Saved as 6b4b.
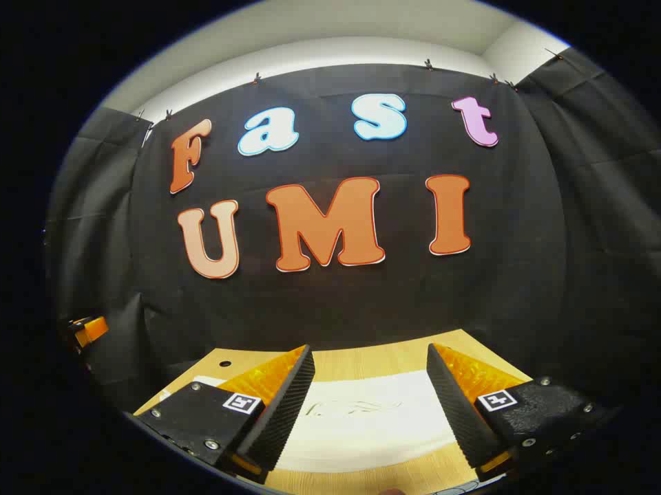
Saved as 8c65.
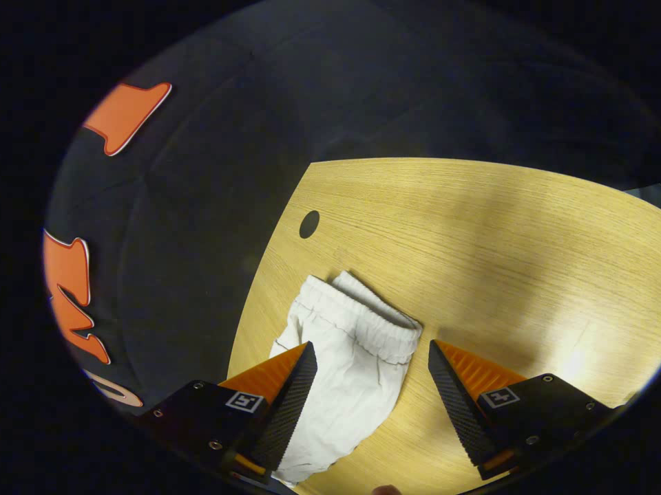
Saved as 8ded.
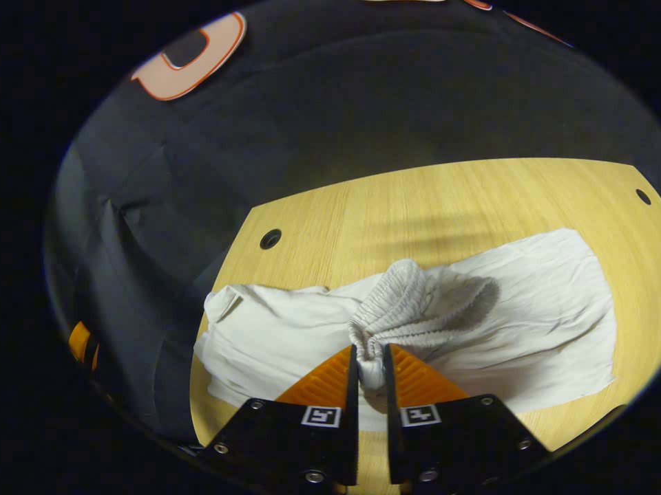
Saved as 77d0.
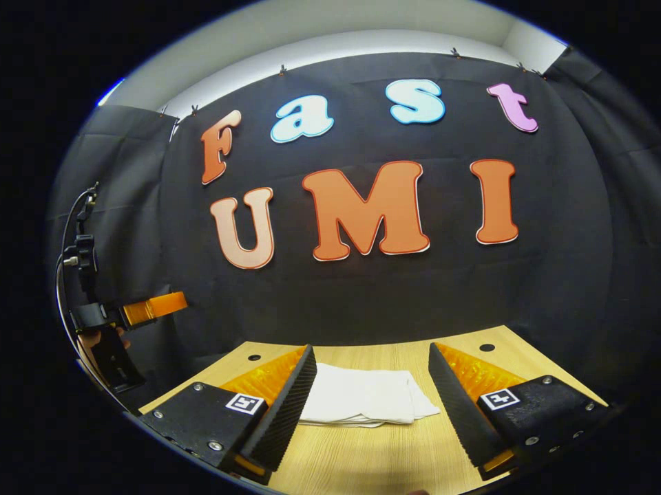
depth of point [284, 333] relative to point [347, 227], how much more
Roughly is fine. about 13 centimetres
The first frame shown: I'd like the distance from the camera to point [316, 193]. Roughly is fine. about 74 centimetres
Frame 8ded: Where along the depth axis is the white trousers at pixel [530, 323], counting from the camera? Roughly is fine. about 12 centimetres
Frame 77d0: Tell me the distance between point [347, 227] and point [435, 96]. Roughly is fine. about 58 centimetres
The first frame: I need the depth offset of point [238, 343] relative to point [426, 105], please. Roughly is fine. about 20 centimetres
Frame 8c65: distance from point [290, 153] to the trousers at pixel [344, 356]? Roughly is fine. about 51 centimetres
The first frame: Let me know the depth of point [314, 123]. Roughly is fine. about 71 centimetres
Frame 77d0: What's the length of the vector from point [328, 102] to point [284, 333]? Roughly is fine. about 95 centimetres
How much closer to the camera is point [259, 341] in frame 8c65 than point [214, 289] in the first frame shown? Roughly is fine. 40 centimetres
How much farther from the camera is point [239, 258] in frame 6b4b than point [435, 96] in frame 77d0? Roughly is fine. 30 centimetres
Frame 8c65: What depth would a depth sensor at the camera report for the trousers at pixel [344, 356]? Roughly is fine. about 22 centimetres
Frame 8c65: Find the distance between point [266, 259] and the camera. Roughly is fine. about 52 centimetres
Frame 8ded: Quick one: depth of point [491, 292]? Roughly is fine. about 16 centimetres
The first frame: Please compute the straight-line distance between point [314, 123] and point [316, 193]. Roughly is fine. about 32 centimetres
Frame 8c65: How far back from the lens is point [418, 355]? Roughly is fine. about 17 centimetres
